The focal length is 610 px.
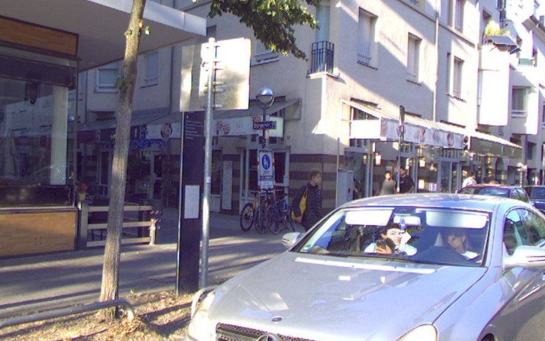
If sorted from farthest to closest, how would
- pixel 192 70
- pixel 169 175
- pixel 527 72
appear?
pixel 527 72 > pixel 169 175 > pixel 192 70

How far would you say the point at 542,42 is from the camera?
40152mm

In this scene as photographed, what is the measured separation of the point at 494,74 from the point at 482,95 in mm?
1086

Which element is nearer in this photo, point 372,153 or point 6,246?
point 6,246

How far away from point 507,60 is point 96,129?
19.2 meters

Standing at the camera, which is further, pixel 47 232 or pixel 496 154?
pixel 496 154

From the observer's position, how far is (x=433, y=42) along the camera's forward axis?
24585mm

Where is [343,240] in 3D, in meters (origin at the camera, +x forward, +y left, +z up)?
(5.68, -0.62, -0.61)

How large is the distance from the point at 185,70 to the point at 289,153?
1203 centimetres

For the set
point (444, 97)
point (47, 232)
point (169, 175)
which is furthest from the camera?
point (444, 97)

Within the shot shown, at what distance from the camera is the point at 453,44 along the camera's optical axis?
2651cm

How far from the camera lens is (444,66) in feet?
84.5

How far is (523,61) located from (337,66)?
68.6 feet

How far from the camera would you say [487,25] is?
31.5 meters

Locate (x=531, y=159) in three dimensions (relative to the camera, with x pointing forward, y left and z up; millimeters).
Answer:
(37979, -14665, 622)

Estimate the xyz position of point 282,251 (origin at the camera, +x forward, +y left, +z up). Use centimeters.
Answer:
(486, -7, -61)

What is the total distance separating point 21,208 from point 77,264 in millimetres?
1291

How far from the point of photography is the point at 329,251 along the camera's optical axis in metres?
4.67

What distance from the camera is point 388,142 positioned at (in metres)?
21.3

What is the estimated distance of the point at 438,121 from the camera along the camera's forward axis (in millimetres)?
22721

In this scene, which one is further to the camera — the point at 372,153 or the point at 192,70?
the point at 372,153

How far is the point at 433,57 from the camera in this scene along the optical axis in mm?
24613

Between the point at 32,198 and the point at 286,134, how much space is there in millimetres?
10465
